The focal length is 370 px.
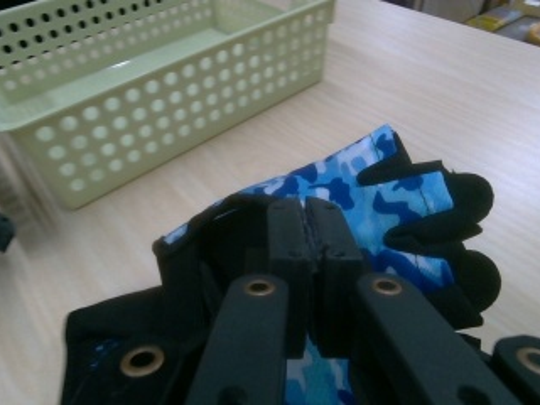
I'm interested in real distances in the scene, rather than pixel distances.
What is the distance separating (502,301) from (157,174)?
25.3cm

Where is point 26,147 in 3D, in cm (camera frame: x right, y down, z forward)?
(-14.9, -3.3, 22.1)

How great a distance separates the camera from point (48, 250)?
0.827 ft

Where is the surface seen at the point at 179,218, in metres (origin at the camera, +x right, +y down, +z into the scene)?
(-0.065, 0.012, 0.264)

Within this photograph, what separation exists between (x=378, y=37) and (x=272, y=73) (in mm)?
183

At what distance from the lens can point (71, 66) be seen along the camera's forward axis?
392 mm

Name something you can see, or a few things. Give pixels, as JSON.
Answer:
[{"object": "glove", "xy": [382, 198]}]

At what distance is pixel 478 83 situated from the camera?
1.180 feet

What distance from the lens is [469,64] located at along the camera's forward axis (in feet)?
1.252

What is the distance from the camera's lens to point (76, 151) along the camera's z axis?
0.243 m

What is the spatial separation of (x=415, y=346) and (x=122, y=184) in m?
0.273

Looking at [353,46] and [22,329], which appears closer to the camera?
[22,329]

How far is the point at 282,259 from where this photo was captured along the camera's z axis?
0.073 metres

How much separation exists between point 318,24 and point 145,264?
0.812 feet

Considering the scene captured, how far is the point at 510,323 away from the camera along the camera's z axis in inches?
7.97

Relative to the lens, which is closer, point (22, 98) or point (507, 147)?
point (507, 147)

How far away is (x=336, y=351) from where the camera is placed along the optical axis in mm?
78

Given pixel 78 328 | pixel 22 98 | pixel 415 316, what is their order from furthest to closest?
pixel 22 98 → pixel 78 328 → pixel 415 316
